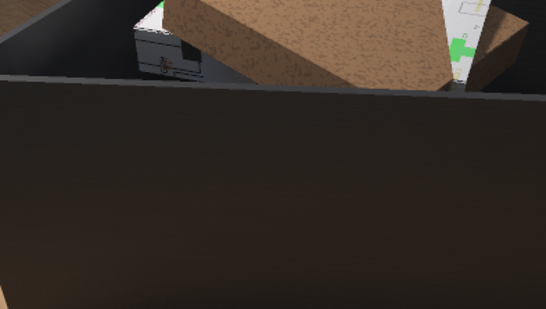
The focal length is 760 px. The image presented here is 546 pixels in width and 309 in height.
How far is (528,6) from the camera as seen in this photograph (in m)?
0.599

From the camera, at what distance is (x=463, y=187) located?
0.365 metres

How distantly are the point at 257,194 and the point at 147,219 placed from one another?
0.221 ft

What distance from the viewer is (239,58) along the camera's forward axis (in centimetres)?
45.8

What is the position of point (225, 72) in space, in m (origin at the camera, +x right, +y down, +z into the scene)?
(-0.030, -0.052, 0.488)

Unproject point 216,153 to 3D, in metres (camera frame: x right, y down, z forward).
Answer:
(-0.028, -0.001, 0.396)

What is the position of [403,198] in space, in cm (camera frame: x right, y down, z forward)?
(6.5, 2.2, 37.8)

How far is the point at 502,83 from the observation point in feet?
2.094

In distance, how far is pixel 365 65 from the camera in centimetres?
42.8

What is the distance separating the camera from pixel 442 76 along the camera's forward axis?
1.419ft

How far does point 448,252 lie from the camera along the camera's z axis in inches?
15.20

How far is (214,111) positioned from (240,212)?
60mm

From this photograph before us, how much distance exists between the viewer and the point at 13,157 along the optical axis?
0.434 metres

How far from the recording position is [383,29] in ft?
1.532
